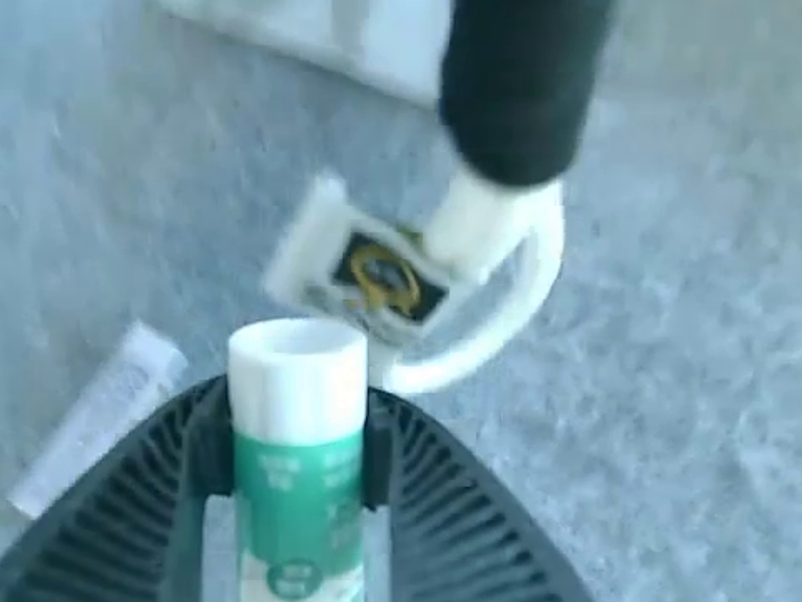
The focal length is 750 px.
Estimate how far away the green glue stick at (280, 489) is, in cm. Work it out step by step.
Real size ≈ 2.0 cm
Endpoints: (236, 489), (361, 489)
Size in pixels = 361 − 236 = 125 px
Distance = focal length × real size ÷ size in pixels = 750 × 2.0 ÷ 125 = 12.0 cm
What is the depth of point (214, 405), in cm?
11.9
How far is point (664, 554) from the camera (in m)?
0.21
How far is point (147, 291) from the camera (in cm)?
24.2
